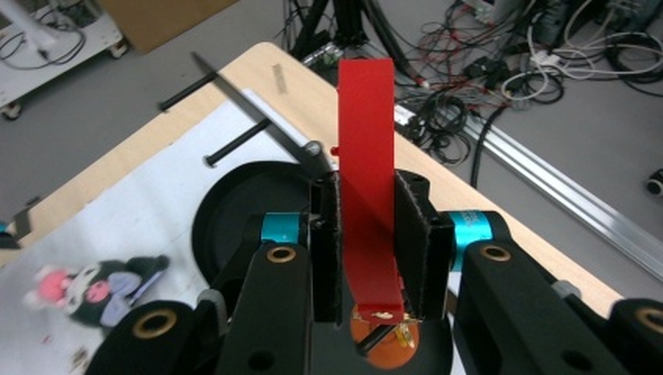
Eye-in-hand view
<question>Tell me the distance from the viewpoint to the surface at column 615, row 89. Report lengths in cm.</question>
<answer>108.2 cm</answer>
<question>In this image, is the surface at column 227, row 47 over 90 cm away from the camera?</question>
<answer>Yes</answer>
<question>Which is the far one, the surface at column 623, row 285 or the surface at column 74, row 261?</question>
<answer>The surface at column 623, row 285</answer>
